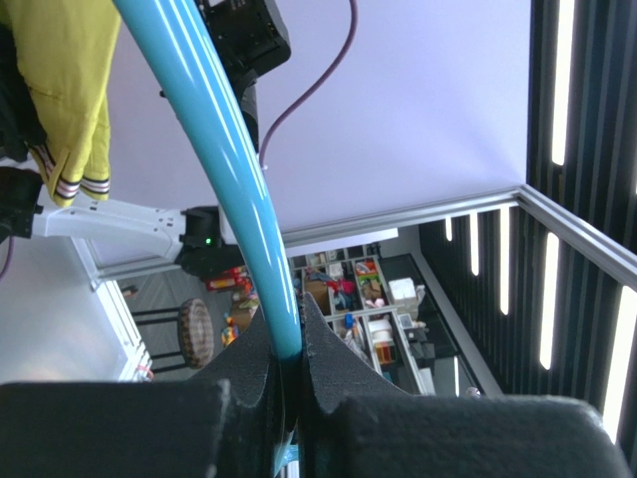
Of pixel (586, 331) and pixel (40, 298), the one farther from the camera is pixel (586, 331).
The range from the camera to pixel (29, 226) is 1.7 feet.
Of pixel (547, 264) and pixel (576, 47), the one with the larger depth is pixel (547, 264).
The Euclidean distance from pixel (568, 388) to pixel (586, 331) measures 2.1 feet.
The camera is separated from pixel (532, 145) by 10.3 feet.
Pixel (568, 388) is at a depth of 10.8 feet.
